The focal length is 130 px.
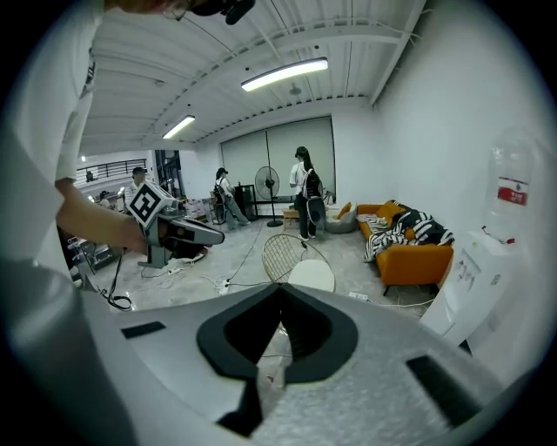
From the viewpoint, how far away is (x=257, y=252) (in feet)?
7.186

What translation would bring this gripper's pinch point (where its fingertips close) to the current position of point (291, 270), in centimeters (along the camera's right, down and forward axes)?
(17.8, 60.4, 153.1)

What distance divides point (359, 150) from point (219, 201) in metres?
3.681

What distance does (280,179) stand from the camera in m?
3.814

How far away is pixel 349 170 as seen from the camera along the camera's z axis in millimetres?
2839

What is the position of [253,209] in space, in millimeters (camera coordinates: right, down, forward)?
(-759, -322, 4077)

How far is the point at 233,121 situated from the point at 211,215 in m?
3.085

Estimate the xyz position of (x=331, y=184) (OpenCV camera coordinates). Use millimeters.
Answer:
(1434, -957, 3343)

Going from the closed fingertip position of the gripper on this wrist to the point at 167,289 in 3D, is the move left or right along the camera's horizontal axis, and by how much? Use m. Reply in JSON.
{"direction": "left", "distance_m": 1.470}

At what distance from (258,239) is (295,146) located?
2.728 metres

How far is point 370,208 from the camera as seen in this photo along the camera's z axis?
2268mm

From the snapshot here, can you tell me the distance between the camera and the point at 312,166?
2.035 metres

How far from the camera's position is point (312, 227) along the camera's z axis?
2383 mm

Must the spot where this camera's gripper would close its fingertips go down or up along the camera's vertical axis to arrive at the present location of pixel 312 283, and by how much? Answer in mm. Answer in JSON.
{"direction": "down", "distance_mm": 380}

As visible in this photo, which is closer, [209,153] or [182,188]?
[209,153]

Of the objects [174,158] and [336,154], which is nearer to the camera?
[336,154]

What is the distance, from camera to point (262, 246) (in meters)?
2.358

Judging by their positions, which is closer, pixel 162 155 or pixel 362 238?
pixel 362 238

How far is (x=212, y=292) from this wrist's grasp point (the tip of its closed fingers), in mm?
1656

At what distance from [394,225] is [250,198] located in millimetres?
3521

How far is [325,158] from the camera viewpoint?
126.36 inches

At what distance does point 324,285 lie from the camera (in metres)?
0.792

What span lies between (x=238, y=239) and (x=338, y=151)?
313.8 cm

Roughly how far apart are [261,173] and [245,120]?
202.2cm

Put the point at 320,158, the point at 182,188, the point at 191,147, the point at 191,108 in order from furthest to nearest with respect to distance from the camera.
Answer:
the point at 182,188 → the point at 191,147 → the point at 320,158 → the point at 191,108

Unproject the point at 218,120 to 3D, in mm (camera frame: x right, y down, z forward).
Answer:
(-1734, -2872, 3097)

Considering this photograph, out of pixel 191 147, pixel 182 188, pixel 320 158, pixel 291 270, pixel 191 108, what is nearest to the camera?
pixel 291 270
